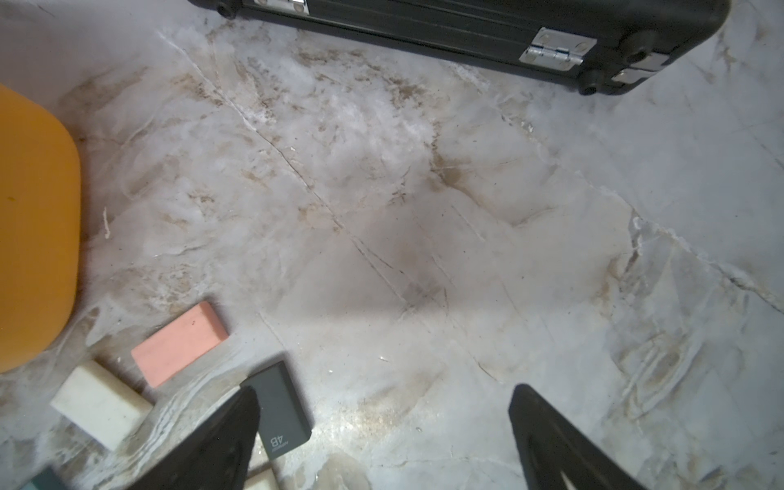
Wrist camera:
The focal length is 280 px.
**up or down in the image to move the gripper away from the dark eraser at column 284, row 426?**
Up

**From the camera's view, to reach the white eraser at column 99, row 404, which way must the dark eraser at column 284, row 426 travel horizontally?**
Left

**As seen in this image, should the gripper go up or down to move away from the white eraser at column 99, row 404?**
Up

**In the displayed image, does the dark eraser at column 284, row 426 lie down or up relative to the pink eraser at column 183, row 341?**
Down

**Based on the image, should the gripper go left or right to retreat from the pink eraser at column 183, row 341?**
Right

